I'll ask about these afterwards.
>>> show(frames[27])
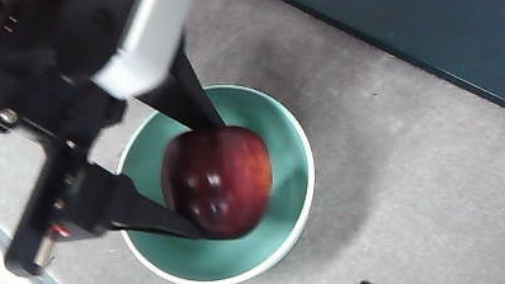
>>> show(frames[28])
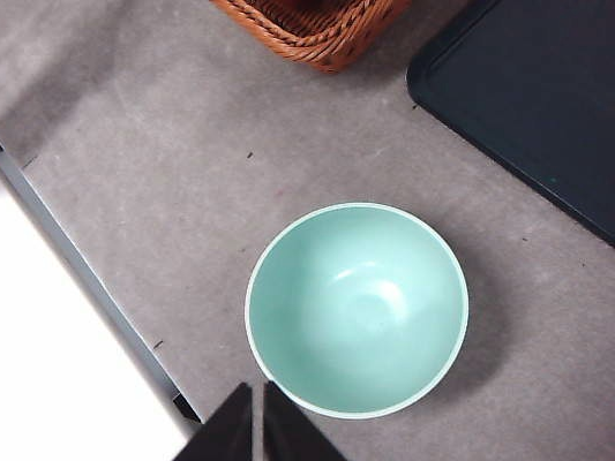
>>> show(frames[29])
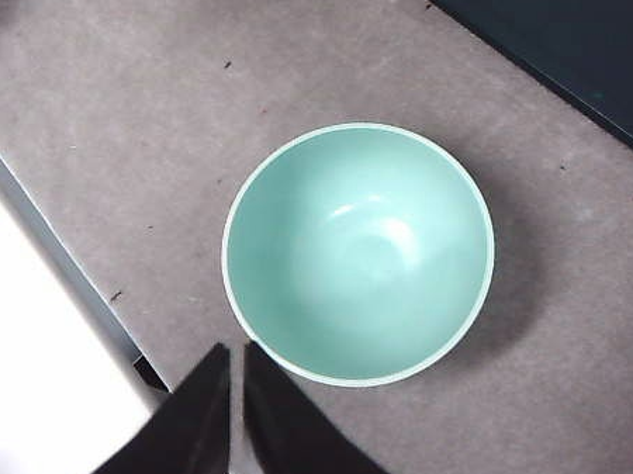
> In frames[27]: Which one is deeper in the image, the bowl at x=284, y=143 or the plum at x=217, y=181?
bowl
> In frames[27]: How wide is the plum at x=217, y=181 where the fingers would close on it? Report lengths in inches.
2.3
